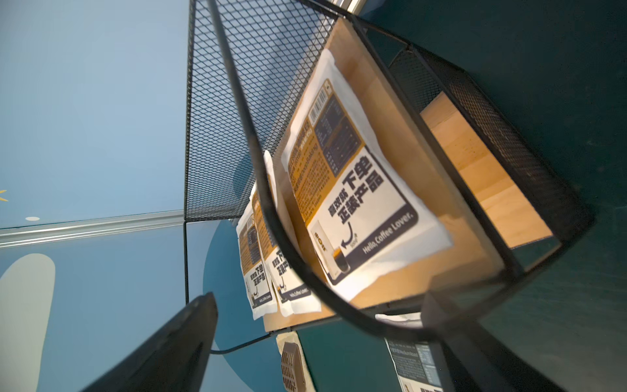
farther of the surface at x=445, y=250 and the surface at x=508, y=72: the surface at x=508, y=72
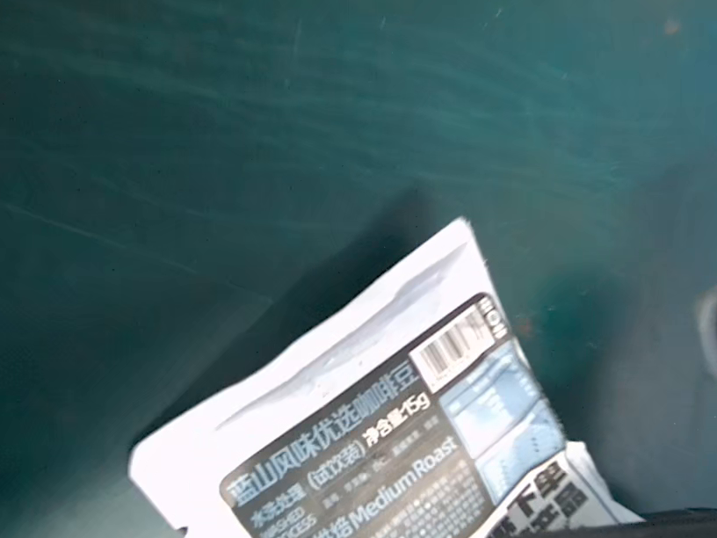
farther of the surface at x=285, y=527 and the surface at x=568, y=395: the surface at x=568, y=395
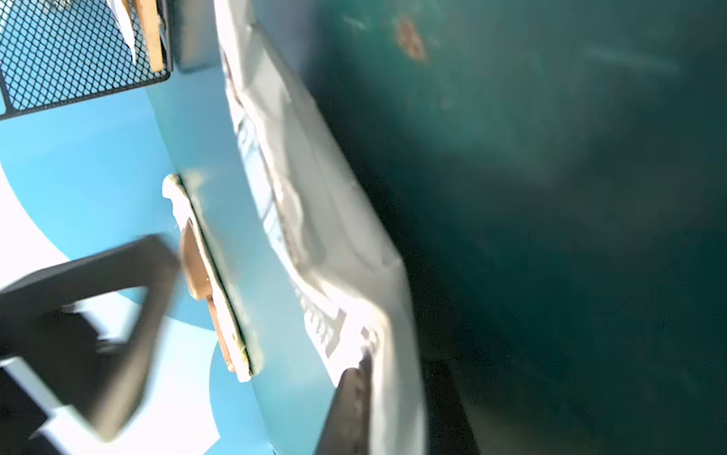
farther of the surface at x=490, y=204 and the surface at x=663, y=142: the surface at x=490, y=204
